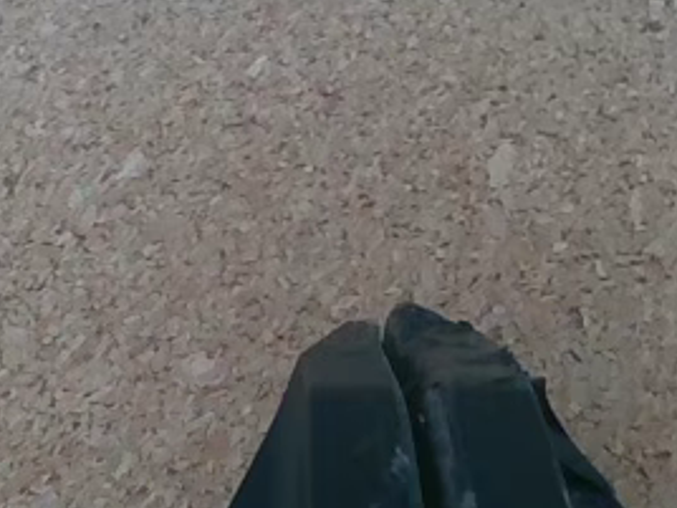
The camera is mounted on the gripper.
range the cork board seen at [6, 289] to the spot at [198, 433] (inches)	1.4
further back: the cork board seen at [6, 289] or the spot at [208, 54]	spot at [208, 54]
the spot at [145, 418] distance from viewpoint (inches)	4.2
